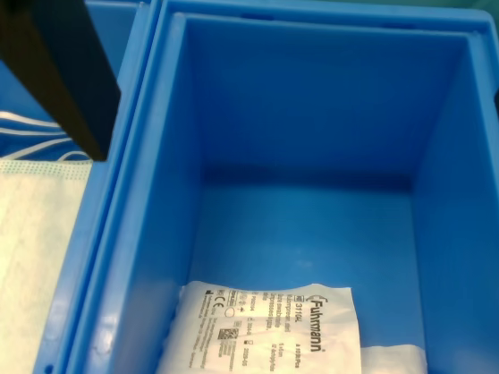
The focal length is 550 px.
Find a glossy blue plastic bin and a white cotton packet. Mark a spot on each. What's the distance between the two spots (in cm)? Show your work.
Glossy blue plastic bin: pixel (315, 141), depth: about 33.0 cm
White cotton packet: pixel (300, 329), depth: about 26.6 cm
Offset in the image plane: about 9.3 cm
Depth offset = 33.0 - 26.6 = 6.4 cm
Total distance = sqrt(offset in the image plane^2 + depth offset^2) = sqrt(9.3^2 + 6.4^2) = 11.3 cm
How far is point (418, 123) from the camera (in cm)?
31.4
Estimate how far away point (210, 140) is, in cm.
33.0
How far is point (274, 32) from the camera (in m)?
0.27
